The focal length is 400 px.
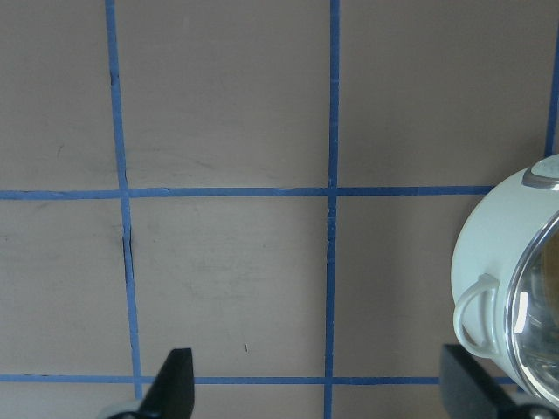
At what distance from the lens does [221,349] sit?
1.634 feet

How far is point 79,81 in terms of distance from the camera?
0.445 metres

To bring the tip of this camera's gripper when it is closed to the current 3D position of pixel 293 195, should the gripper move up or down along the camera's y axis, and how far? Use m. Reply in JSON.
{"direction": "up", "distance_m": 0.074}

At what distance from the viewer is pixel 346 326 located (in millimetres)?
490

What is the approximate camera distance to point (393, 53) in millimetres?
434

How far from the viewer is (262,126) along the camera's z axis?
45.0cm

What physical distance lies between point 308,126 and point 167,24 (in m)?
0.187

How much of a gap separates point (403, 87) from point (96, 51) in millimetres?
336

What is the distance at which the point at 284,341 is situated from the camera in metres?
0.495

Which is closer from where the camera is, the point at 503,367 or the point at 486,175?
the point at 503,367

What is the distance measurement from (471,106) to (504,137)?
0.052 meters

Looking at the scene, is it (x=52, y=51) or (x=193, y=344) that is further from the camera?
(x=193, y=344)

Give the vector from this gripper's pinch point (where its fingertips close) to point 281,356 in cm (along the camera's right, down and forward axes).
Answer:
(-1.4, 12.4, 33.8)

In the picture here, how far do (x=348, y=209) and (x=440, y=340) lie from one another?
198mm

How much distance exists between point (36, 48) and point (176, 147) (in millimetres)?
185

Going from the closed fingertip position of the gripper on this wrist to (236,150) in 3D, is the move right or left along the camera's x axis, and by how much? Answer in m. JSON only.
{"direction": "left", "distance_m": 0.065}

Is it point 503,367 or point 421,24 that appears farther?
point 421,24

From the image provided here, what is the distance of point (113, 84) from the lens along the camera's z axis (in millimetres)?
445

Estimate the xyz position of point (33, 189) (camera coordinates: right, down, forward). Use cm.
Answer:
(-29.0, -2.2, 46.8)

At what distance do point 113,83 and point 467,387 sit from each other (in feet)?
1.467

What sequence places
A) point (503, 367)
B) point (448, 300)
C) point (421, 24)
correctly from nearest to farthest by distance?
point (503, 367), point (421, 24), point (448, 300)

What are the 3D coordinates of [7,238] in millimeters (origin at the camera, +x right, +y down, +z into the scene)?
(-328, 36, 479)

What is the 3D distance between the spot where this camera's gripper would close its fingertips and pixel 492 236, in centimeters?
29.6

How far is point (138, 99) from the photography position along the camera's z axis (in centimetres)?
44.7

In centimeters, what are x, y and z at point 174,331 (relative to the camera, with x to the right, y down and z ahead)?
(-13.4, 15.0, 49.5)

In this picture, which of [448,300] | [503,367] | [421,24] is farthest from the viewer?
[448,300]

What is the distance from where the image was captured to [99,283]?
19.13 inches
